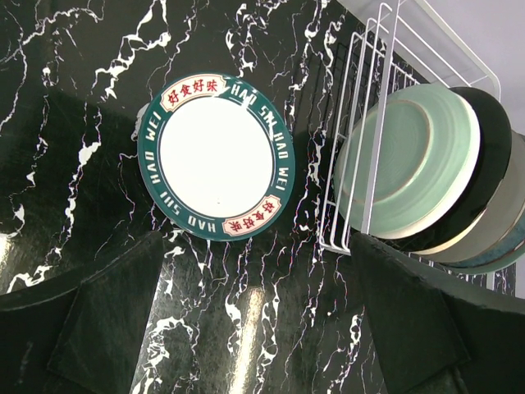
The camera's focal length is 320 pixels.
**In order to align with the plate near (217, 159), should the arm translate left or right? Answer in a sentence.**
To center on the plate near (217, 159), the arm must translate left.

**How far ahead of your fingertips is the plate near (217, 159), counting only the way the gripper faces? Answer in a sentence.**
The approach-axis offset between the TCP and the plate near (217, 159) is 0.206 m.

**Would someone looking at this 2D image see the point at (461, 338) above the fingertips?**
No.

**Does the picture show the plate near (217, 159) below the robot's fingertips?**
No.

